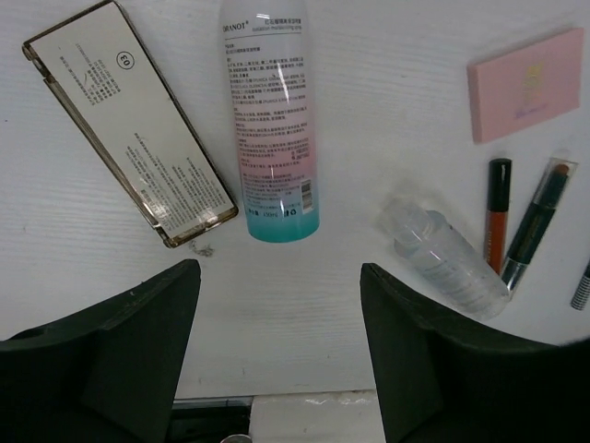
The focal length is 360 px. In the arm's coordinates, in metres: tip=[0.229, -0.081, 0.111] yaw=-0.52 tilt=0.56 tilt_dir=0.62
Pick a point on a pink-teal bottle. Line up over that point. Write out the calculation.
Pink-teal bottle: pixel (272, 129)
Where the gripper would land: (256, 220)
Gap right in the image ≈ 0.008 m
Gap up in the image ≈ 0.050 m
Image right, in the arm's axes = (cos(yaw), sin(yaw)) = (cos(-0.52), sin(-0.52)) = (0.868, -0.497)
Image up, in the arm's axes = (-sin(yaw), cos(yaw)) = (0.497, 0.868)
Move = gap right * image right + gap up * image up = 0.008 * (0.868, -0.497) + 0.050 * (0.497, 0.868) = (0.032, 0.039) m
Goal = tip + move = (0.229, -0.081) + (0.032, 0.039) = (0.261, -0.042) m
Length of the move = sqrt(0.032^2 + 0.039^2) = 0.050 m
Lined up before the move (within 0.02 m)? 0.050 >= 0.02, so no
